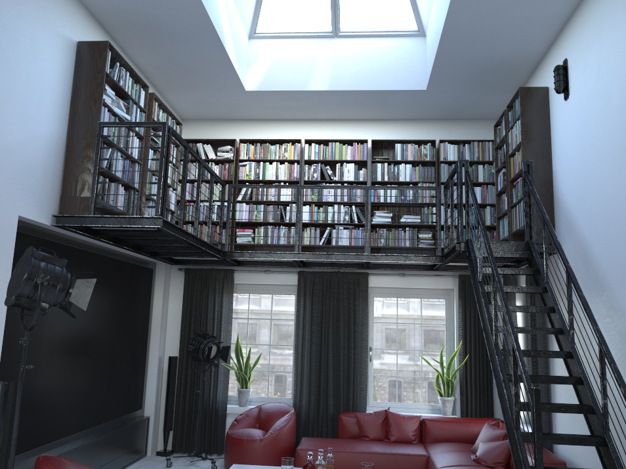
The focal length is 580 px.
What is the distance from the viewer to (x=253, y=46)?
729cm

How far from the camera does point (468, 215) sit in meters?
5.67

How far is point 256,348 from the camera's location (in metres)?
7.88

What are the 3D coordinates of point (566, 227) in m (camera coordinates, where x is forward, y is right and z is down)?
(5.37, 2.34, -0.07)

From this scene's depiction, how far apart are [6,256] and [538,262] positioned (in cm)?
440

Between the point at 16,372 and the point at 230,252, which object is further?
the point at 230,252

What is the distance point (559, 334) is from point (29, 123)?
4.49 metres

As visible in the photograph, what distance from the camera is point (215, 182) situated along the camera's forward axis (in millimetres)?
7965

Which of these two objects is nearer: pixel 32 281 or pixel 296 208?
pixel 32 281

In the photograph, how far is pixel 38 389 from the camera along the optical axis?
4990mm

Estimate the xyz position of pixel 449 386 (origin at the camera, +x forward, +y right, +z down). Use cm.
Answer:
(740, 173, 192)

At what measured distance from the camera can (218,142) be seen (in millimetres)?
8075

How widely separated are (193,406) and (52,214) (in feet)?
11.9

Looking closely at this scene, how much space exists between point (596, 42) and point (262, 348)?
17.5ft

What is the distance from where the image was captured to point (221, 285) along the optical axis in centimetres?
779

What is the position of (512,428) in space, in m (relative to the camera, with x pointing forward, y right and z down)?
(3.94, 1.34, 1.30)

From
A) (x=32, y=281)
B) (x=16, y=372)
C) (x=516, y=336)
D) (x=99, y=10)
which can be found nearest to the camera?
(x=32, y=281)

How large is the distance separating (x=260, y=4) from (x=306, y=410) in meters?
5.08

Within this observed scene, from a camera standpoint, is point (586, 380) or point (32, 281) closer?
point (32, 281)

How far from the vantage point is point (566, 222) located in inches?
211

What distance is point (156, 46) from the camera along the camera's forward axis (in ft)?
20.0

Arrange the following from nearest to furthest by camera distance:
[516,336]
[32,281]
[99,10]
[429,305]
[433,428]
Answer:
1. [32,281]
2. [516,336]
3. [99,10]
4. [433,428]
5. [429,305]

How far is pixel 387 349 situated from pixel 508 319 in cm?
382
